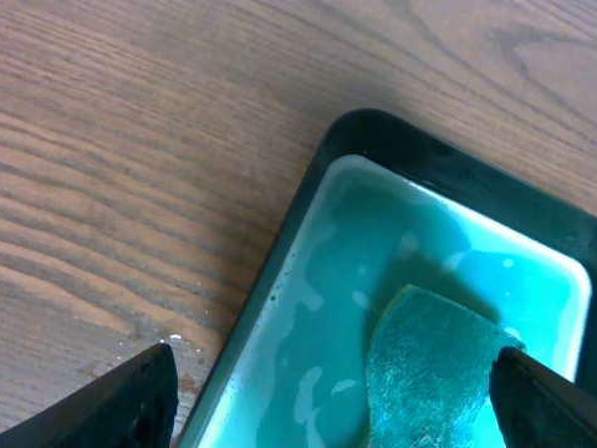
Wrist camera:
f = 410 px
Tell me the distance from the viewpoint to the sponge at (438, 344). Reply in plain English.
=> About 0.18 meters.
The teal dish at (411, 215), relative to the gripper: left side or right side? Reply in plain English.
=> Should be right.
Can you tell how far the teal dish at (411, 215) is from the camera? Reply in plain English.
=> It's about 0.22 meters away.
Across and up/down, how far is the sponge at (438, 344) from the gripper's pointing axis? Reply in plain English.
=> To center the sponge at (438, 344) on the tool axis, the gripper moves 0.05 meters to the right and 0.05 meters down.
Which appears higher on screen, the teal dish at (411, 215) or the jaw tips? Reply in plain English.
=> The teal dish at (411, 215) is higher in the camera image.
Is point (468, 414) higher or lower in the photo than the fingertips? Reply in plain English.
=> Point (468, 414) is lower in the photo.
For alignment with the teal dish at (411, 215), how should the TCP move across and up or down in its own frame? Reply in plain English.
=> The gripper should go 0.04 meters to the right and 0.02 meters down.
